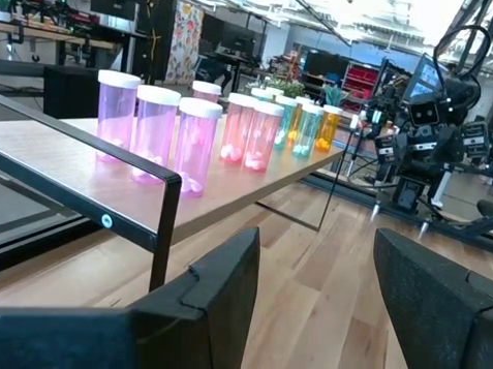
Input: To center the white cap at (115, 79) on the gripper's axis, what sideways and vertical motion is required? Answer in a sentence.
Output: The in-plane displacement from the gripper axis to the white cap at (115, 79) amounts to 13.2 centimetres to the left and 4.6 centimetres up.
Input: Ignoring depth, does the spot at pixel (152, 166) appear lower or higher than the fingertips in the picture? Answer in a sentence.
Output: In the picture, the spot at pixel (152, 166) appears higher than the fingertips.
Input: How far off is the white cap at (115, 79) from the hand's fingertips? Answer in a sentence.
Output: Distance from the claw tips to the white cap at (115, 79) is estimated at 20.0 centimetres.
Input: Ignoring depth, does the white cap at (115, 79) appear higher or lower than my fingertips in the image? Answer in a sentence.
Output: In the image, the white cap at (115, 79) appears higher than the fingertips.
